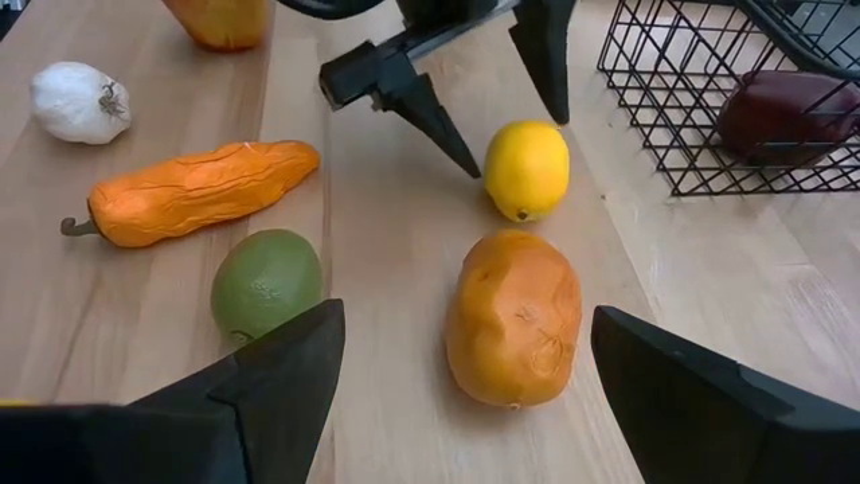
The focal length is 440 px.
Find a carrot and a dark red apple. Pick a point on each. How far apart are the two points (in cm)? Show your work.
Carrot: at (202, 192), depth ~ 22.9 cm
Dark red apple: at (786, 114), depth ~ 30.0 cm
Difference across the image ~ 37.4 cm
Depth difference = 30.0 - 22.9 = 7.1 cm
Straight-line distance = sqrt(difference across the image**2 + depth difference**2) = sqrt(37.4**2 + 7.1**2) = 38.1 cm
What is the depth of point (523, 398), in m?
0.18
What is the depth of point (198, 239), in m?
0.24
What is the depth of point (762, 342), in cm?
25.9
